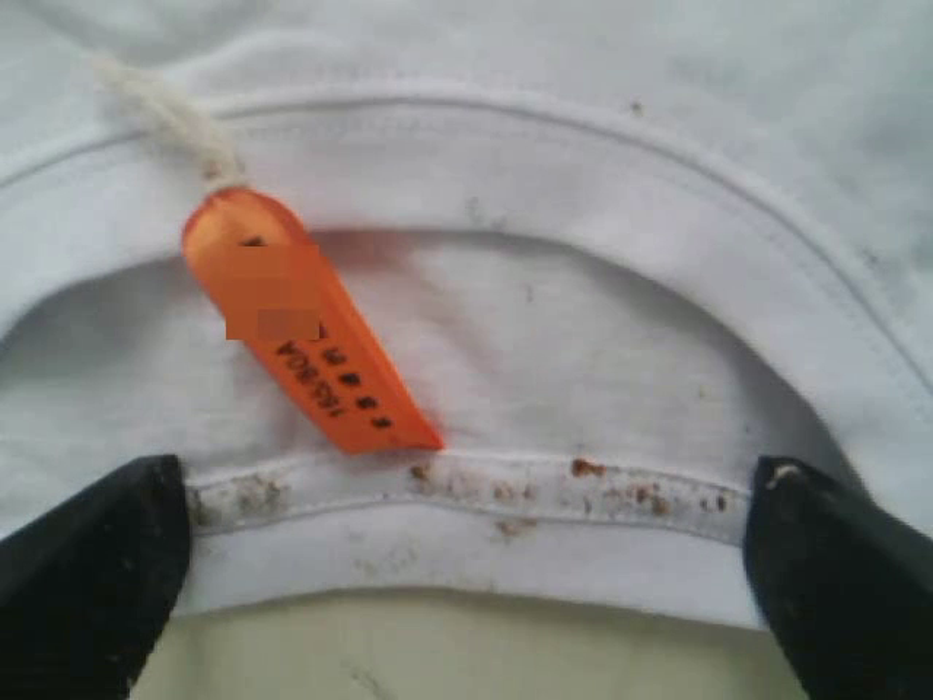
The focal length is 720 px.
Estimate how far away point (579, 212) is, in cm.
10.9
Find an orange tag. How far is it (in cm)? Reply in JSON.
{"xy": [277, 290], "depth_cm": 10.1}
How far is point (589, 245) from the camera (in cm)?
11.0
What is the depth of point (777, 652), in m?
0.138
